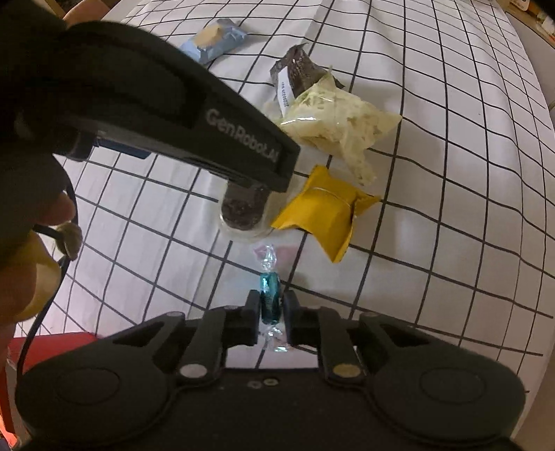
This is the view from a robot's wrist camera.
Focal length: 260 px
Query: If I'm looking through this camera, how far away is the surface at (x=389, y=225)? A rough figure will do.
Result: 0.17m
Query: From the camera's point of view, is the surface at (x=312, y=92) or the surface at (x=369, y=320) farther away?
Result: the surface at (x=312, y=92)
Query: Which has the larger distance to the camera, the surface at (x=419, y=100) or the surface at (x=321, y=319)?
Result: the surface at (x=419, y=100)
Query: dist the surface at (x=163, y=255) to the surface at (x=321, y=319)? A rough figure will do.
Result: 0.14m
